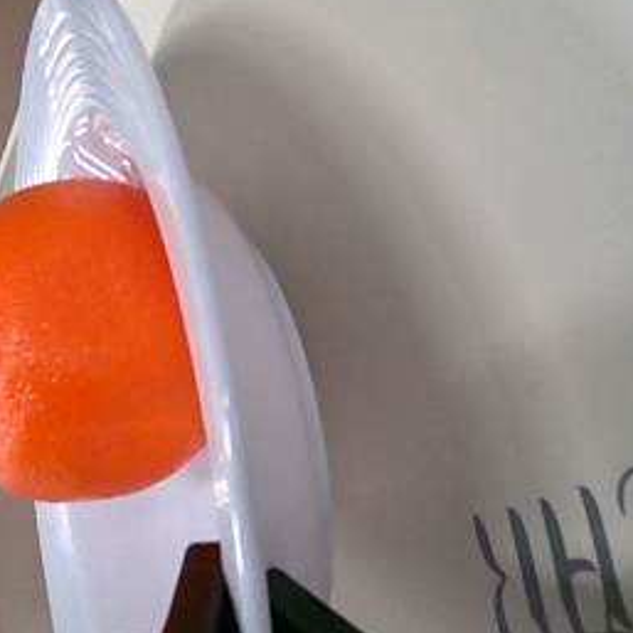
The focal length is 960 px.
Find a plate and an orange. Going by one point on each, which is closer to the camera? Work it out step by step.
Plate: at (92, 109), depth ≈ 22.0 cm
Orange: at (75, 368), depth ≈ 19.1 cm
Depths: 19.1 < 22.0
Closer to the camera: orange
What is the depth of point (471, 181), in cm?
17.4
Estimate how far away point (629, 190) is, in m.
0.145
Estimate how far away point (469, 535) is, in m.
0.197
